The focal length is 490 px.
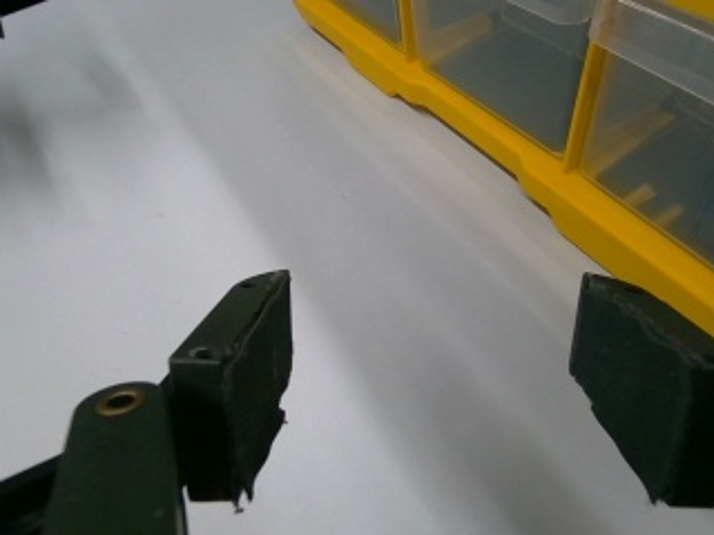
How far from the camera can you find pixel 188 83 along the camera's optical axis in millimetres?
357

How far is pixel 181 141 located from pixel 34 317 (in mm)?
135

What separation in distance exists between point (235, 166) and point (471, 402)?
0.20 m

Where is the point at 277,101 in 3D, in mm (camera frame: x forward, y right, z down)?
(325, -52, -110)

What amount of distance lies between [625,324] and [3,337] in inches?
11.16

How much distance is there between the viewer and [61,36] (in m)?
0.43

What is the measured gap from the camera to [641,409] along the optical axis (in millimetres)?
77

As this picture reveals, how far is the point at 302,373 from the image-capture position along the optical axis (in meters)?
0.21

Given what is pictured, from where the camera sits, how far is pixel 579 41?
6.68 inches

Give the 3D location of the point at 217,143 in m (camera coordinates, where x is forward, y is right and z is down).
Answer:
(0.310, -0.087, -0.078)

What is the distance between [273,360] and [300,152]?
8.65 inches

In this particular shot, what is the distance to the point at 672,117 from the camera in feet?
0.52

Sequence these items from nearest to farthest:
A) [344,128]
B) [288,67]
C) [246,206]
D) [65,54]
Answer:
1. [246,206]
2. [344,128]
3. [288,67]
4. [65,54]

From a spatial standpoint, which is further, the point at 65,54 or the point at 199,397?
the point at 65,54

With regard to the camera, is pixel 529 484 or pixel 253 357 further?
pixel 529 484

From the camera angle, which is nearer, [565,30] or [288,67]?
[565,30]

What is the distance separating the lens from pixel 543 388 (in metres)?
0.18

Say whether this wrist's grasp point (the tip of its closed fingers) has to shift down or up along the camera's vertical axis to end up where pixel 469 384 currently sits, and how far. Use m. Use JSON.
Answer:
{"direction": "down", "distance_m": 0.038}

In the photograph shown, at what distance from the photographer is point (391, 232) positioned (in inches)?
9.55

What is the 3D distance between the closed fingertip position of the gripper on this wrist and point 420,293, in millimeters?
108

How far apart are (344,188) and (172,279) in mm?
101

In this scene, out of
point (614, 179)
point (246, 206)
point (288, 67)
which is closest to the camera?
point (614, 179)

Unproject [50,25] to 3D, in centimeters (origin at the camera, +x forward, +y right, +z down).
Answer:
(45.3, -27.7, -21.9)

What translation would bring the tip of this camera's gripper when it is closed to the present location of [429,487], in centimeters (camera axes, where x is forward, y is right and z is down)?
(6.1, 1.1, 7.1)

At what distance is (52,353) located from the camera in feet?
0.79

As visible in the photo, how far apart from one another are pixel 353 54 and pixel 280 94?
2.20 inches

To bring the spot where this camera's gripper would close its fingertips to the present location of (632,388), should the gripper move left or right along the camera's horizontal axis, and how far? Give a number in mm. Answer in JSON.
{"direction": "right", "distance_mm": 32}
